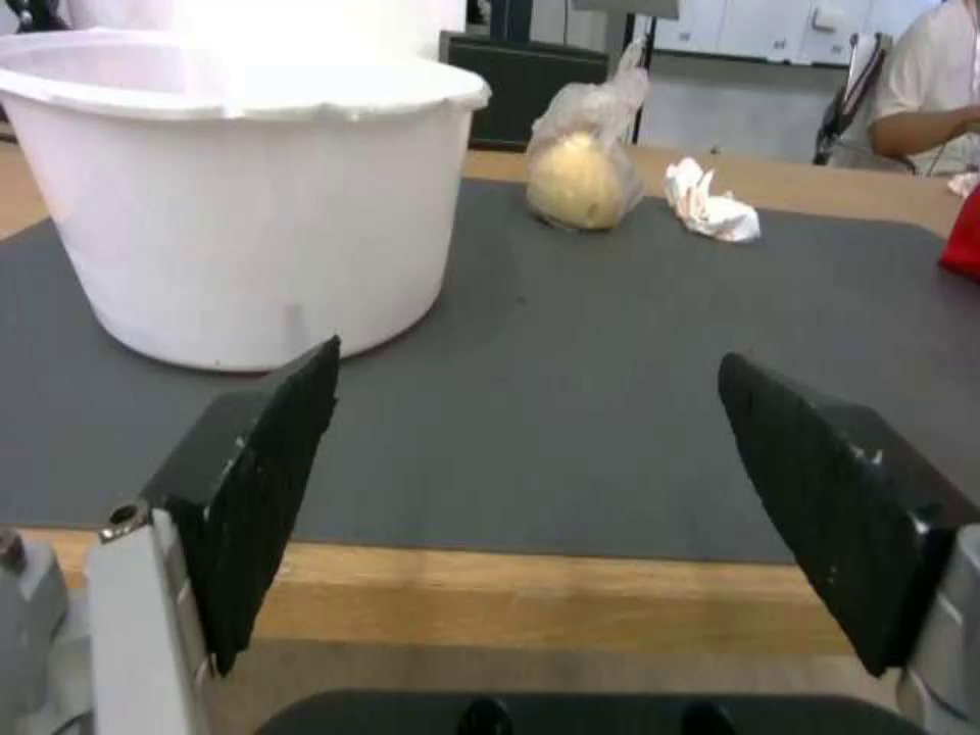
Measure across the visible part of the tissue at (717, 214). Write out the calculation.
True size ≈ 9.4 cm
Edge pixels: (667, 168), (745, 241)
Apparent size = sqrt((745 - 667)^2 + (241 - 168)^2) = 107 px
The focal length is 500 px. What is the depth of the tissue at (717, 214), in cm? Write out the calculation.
Distance from the camera = focal length * true size / apparent size = 500 * 9.4 / 107 = 43.9 cm
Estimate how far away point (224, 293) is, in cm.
20.5
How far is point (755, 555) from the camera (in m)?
0.177
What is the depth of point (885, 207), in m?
0.602
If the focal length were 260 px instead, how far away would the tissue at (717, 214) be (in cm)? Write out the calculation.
Distance from the camera = focal length * true size / apparent size = 260 * 9.4 / 107 = 22.8 cm
